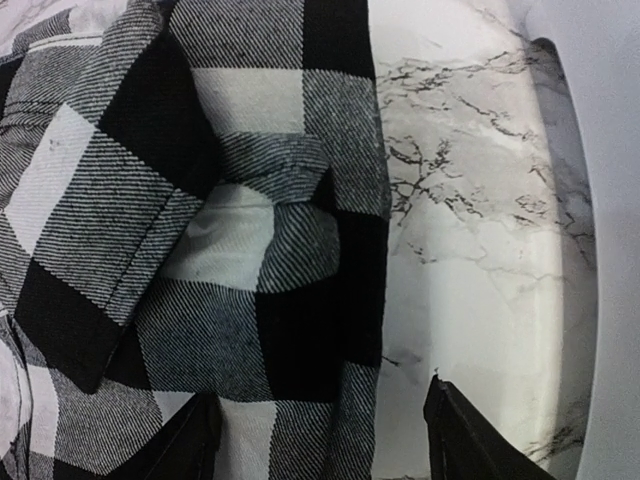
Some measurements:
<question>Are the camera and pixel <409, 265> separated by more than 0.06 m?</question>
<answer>yep</answer>
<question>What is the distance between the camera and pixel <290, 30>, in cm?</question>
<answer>8.7 cm</answer>
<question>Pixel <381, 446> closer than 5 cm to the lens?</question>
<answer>nope</answer>
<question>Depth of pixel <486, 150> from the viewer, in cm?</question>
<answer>11.1 cm</answer>
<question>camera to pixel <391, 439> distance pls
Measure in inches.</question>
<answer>4.2 in</answer>
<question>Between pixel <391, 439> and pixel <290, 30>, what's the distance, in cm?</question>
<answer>13.7 cm</answer>
